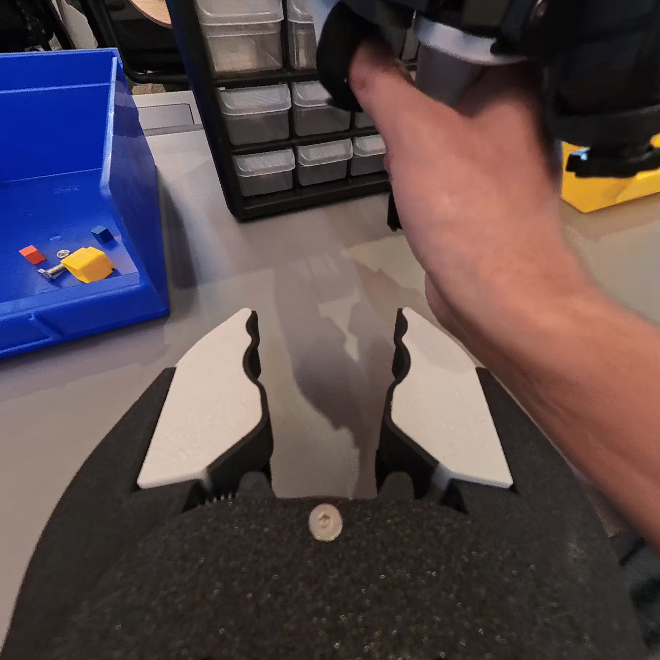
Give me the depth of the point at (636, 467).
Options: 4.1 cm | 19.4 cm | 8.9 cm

8.9 cm

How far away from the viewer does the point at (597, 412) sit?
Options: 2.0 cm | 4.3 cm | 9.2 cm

9.2 cm

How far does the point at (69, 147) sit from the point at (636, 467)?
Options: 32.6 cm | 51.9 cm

51.9 cm

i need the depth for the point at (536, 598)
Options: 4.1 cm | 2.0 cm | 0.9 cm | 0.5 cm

4.1 cm

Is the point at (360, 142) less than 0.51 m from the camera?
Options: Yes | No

Yes

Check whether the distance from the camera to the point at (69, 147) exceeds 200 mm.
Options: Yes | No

Yes

